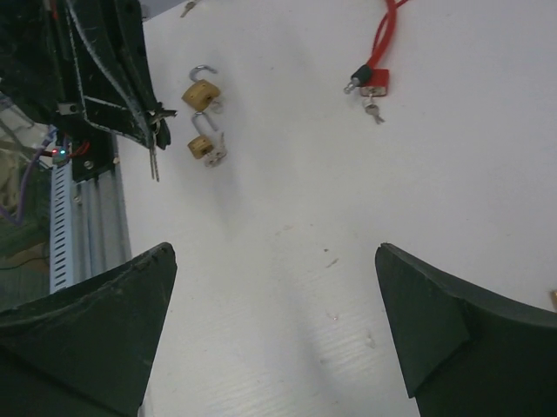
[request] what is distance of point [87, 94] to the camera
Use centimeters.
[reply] 28.0 centimeters
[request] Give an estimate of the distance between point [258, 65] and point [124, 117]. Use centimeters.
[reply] 30.7 centimeters
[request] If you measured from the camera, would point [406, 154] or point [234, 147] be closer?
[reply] point [406, 154]
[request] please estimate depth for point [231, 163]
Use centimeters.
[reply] 45.8 centimeters
